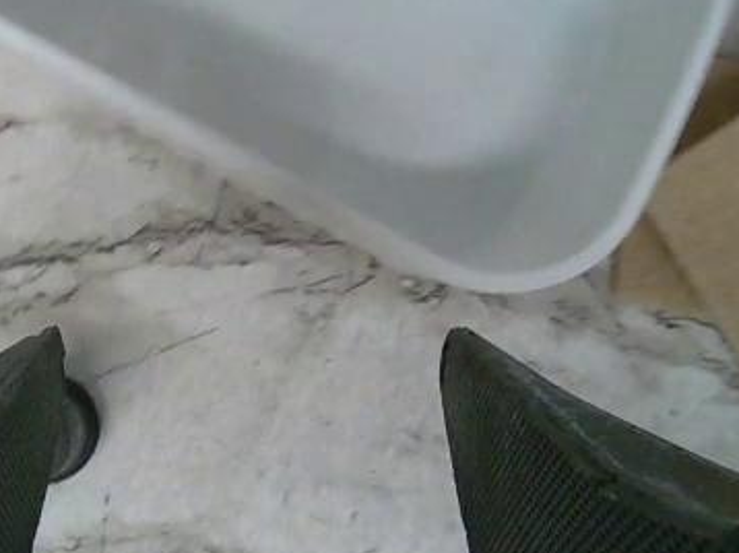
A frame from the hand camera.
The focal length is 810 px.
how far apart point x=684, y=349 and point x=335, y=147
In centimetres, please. 15 cm
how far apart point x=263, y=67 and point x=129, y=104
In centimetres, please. 8 cm
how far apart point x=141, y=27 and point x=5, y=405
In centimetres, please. 21 cm
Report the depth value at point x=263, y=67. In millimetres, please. 291 mm
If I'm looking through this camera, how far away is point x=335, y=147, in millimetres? 294 mm
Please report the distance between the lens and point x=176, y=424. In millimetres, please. 274 mm
